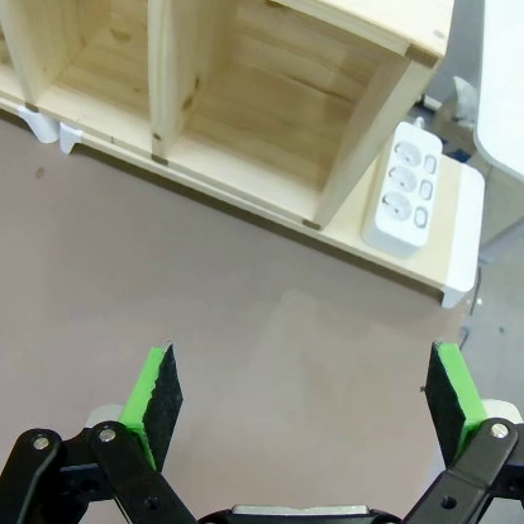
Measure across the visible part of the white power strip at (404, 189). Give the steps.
Real size ≈ 7.6 cm
Endpoints: (375, 182), (434, 197)
Apparent size = √((434 − 375)² + (197 − 182)²) = 61 px
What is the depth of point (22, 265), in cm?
47.6
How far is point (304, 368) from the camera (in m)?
0.510
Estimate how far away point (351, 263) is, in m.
0.580
